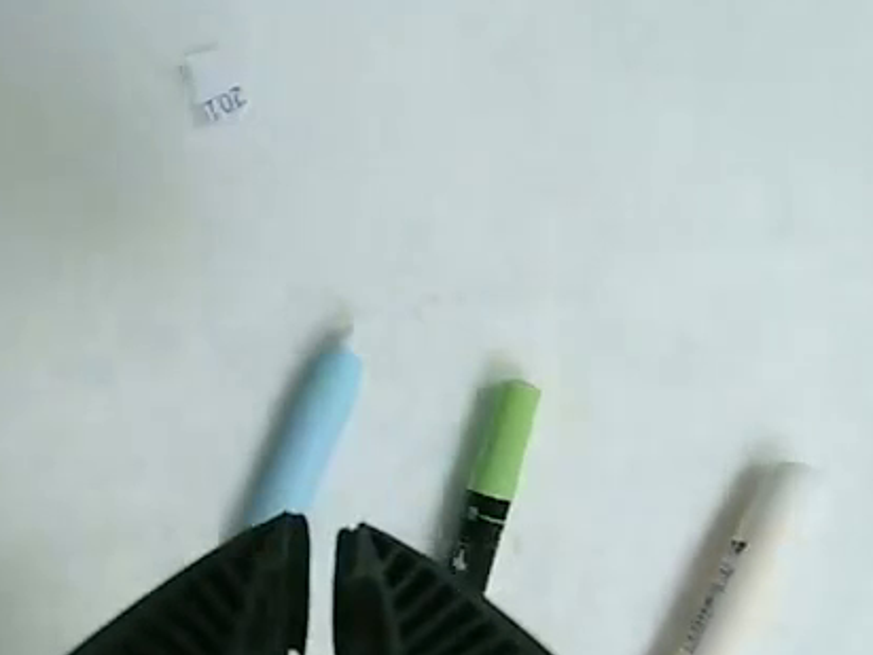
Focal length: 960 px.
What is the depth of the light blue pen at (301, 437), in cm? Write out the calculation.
Actual size ≈ 1.4 cm
Endpoints: (274, 426), (335, 452)
Size in pixels = √((335 − 274)² + (452 − 426)²) = 66 px
Depth = focal length × actual size / size in pixels = 960 × 1.4 / 66 = 20.4 cm
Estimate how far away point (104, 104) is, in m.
0.200
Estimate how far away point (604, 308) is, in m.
0.211
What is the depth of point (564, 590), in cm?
21.7
